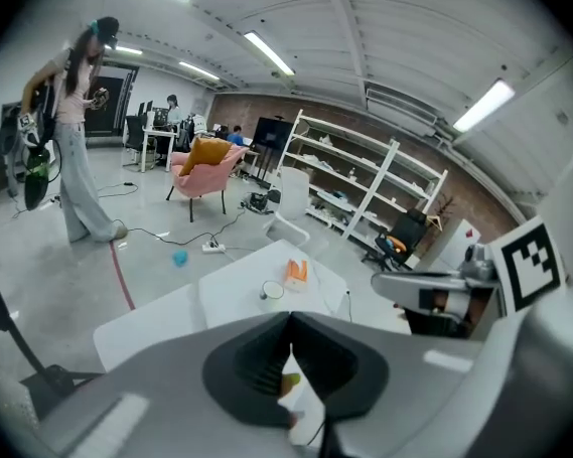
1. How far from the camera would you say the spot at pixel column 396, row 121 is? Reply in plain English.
From the lens, the spot at pixel column 396, row 121 is about 225 centimetres away.
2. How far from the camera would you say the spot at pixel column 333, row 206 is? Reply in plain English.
From the lens, the spot at pixel column 333, row 206 is about 327 centimetres away.
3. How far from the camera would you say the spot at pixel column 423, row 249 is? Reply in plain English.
From the lens, the spot at pixel column 423, row 249 is about 256 centimetres away.
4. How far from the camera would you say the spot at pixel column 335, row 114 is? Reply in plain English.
From the lens, the spot at pixel column 335, row 114 is about 296 centimetres away.
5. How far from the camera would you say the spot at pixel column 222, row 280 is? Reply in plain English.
From the lens, the spot at pixel column 222, row 280 is about 54 centimetres away.
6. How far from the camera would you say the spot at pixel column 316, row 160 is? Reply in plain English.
From the lens, the spot at pixel column 316, row 160 is about 293 centimetres away.
